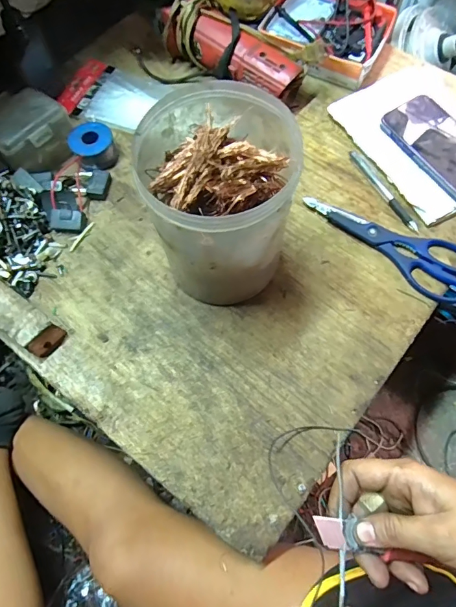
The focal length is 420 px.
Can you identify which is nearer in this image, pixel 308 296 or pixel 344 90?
pixel 308 296

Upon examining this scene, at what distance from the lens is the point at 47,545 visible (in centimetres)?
66.0

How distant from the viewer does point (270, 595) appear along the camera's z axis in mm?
385

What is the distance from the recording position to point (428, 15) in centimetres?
68.2

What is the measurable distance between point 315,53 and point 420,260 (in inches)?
11.34

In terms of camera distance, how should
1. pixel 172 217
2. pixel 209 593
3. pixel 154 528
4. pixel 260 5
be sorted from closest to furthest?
pixel 172 217
pixel 209 593
pixel 154 528
pixel 260 5

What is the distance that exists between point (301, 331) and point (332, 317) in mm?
39

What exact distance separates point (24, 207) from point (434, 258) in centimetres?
47.2

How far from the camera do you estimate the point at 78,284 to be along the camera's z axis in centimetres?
48.6

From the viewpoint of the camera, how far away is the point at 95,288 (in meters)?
0.48

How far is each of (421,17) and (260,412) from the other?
684 mm

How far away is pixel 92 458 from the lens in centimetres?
52.2

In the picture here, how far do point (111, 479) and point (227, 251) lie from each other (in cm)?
31.5

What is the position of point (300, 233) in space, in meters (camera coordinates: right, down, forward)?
(0.087, -0.083, 0.501)

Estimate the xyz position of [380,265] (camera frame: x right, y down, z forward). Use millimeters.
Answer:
(176, -44, 482)

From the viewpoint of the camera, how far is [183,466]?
1.335 ft

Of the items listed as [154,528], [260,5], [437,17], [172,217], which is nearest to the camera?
[172,217]

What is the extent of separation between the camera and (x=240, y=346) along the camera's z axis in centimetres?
45.3

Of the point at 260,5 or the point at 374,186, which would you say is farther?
the point at 260,5

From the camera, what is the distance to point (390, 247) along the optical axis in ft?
1.57

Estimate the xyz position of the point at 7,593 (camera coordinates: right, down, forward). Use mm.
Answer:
(-234, 309, 447)

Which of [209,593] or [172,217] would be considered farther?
[209,593]

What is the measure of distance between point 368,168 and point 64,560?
72.6 centimetres
